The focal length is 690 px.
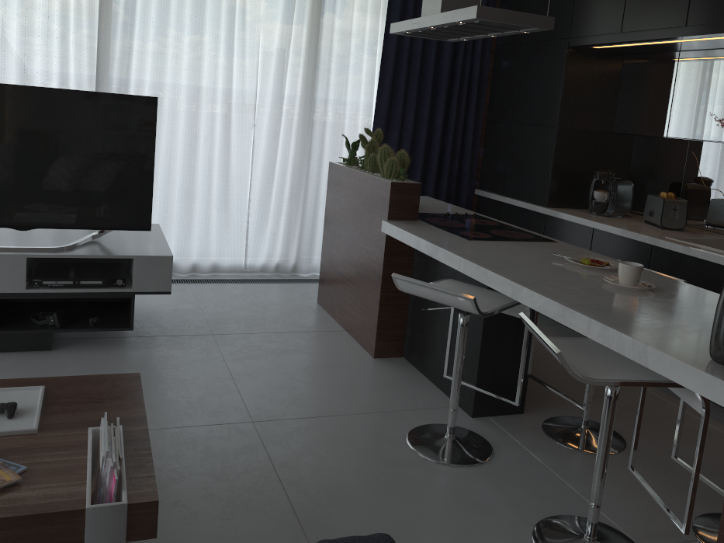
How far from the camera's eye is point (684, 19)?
3.64 metres

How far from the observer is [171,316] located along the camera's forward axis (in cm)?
412

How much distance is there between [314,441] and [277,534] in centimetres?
62

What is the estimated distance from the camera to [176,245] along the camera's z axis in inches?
197

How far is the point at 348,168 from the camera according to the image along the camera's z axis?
415cm

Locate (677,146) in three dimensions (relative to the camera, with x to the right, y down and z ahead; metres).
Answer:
(2.11, -0.84, 4.56)

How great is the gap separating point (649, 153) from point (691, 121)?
1.93 ft

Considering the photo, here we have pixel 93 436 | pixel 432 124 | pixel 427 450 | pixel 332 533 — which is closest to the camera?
pixel 93 436

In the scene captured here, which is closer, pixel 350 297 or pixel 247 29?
pixel 350 297

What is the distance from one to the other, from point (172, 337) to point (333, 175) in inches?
56.5

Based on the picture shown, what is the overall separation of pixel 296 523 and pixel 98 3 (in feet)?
12.1

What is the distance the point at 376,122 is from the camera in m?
5.24

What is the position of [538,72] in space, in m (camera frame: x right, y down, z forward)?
(1.27, -1.43, 4.86)

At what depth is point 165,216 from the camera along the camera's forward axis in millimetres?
4883

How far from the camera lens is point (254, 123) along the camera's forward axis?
4951mm

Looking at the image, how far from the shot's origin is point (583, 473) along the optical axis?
2781 mm

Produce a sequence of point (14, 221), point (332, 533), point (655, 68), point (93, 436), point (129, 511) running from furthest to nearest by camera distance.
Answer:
point (655, 68), point (14, 221), point (332, 533), point (93, 436), point (129, 511)

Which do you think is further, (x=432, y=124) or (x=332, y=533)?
(x=432, y=124)

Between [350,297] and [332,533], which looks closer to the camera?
[332,533]

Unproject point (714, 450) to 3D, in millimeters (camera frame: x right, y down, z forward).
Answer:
(1528, 768, 3101)

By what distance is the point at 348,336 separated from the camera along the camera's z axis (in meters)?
4.08

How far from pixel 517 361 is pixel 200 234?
8.99 feet

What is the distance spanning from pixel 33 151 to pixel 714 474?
336 centimetres
